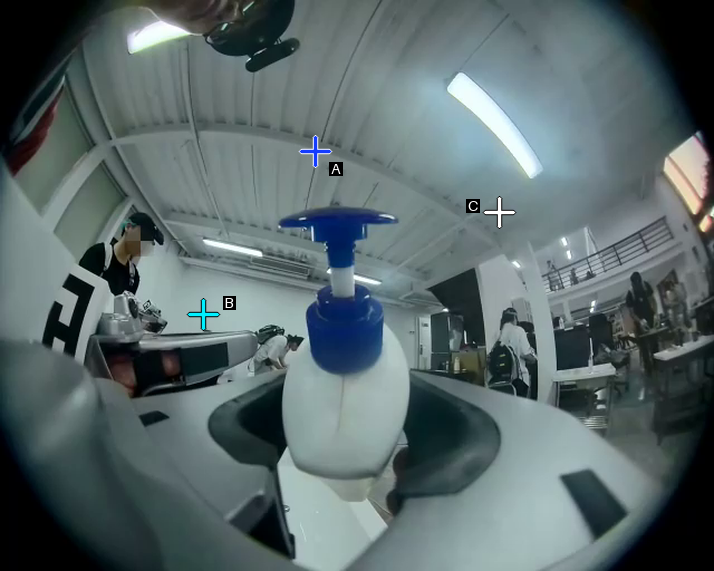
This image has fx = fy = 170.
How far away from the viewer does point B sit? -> 2.89 m.
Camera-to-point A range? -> 1.21 m.
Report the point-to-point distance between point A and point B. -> 3.85 m.
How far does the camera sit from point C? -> 1.74 m.
